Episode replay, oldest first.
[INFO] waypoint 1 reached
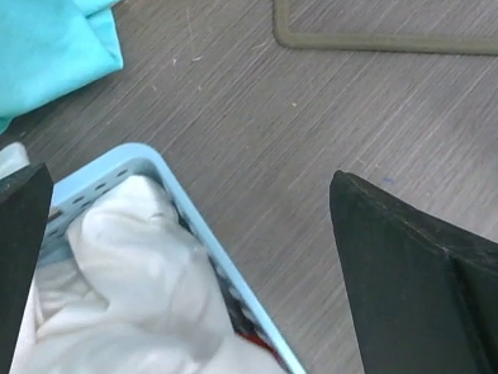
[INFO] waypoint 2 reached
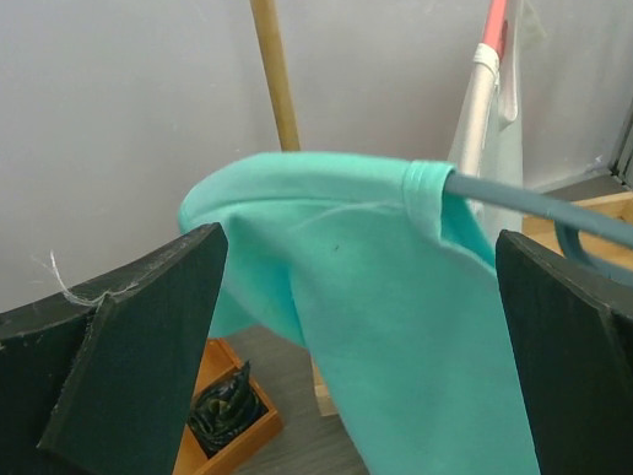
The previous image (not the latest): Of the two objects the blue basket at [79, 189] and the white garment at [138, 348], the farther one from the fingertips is the blue basket.
